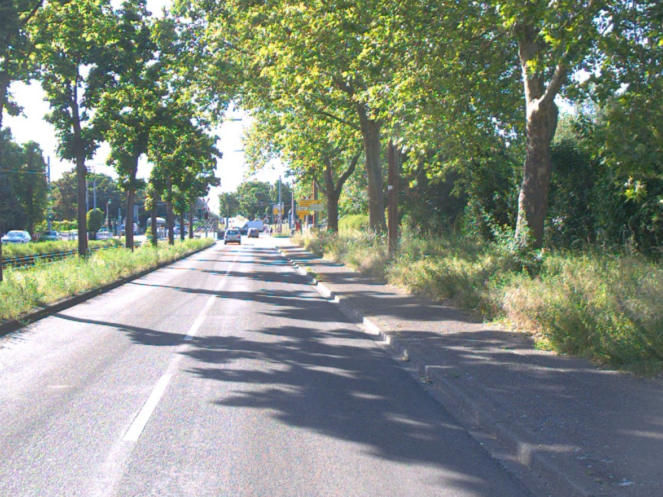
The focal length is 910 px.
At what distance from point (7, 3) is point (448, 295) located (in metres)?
9.36

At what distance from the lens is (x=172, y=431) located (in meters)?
6.83

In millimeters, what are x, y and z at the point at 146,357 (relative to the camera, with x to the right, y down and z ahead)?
(-2195, 1231, 10721)

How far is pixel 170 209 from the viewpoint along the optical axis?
57.7 m

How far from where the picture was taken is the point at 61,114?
87.8 feet

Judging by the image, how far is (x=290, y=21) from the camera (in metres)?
18.4

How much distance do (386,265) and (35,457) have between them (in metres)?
19.8

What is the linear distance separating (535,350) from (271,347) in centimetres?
323

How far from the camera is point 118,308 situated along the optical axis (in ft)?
55.4

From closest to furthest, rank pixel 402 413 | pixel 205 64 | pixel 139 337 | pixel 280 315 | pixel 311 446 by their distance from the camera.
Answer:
pixel 311 446 → pixel 402 413 → pixel 139 337 → pixel 280 315 → pixel 205 64

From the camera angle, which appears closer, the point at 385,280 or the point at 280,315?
the point at 280,315

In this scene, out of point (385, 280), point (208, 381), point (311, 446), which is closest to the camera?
point (311, 446)

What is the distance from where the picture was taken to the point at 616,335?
956 cm

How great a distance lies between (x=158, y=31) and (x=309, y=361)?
82.0 ft

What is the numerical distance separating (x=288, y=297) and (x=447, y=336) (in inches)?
338

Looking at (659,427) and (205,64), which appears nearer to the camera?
(659,427)

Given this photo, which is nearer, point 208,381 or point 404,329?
point 208,381

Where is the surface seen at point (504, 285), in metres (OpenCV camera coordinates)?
(2.51, 0.51, 13.49)

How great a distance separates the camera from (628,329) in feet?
31.8

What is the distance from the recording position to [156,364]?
33.3 feet

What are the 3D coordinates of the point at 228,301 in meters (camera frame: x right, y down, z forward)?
(-2.13, 1.05, 18.83)

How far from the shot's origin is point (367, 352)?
37.3 ft

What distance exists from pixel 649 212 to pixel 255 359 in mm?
16982
